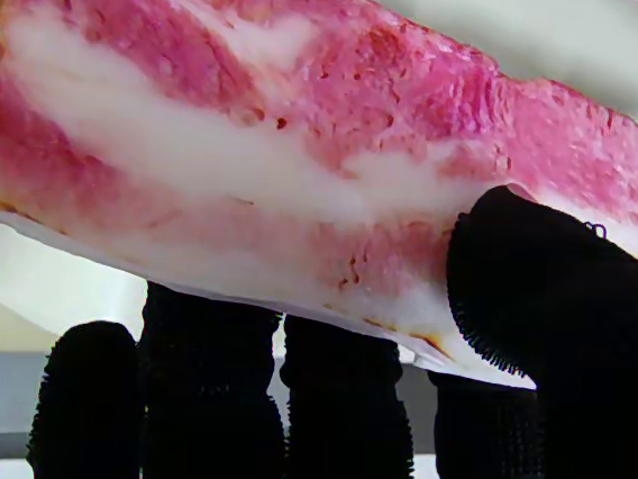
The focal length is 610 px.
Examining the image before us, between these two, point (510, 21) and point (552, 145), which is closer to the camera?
point (552, 145)

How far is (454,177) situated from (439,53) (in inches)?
0.81

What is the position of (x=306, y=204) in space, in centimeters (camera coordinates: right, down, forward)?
(-0.2, -0.5, 9.5)

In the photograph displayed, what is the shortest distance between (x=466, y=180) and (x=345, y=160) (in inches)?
0.82

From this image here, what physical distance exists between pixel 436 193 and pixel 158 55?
45mm

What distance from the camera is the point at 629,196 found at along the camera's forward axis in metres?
0.115

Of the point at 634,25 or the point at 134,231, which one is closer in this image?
the point at 134,231

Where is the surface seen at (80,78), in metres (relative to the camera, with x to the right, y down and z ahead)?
(-0.032, -0.021, 0.090)

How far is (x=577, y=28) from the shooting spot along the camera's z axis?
5.36 inches

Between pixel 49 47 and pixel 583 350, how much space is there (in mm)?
79

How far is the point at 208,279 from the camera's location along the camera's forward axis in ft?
0.307

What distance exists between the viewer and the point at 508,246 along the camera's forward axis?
0.276ft

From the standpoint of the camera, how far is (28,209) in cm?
9.0

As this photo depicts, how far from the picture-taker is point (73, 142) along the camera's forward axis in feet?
0.296

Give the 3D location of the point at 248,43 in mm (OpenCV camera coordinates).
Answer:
(-10, -28, 96)

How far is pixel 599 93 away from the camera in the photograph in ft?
0.504

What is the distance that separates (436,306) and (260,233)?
0.100 feet

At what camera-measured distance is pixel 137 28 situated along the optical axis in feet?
0.300

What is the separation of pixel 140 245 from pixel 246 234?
1.5 cm

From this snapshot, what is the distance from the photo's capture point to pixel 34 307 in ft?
0.720

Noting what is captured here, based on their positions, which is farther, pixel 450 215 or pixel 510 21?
pixel 510 21
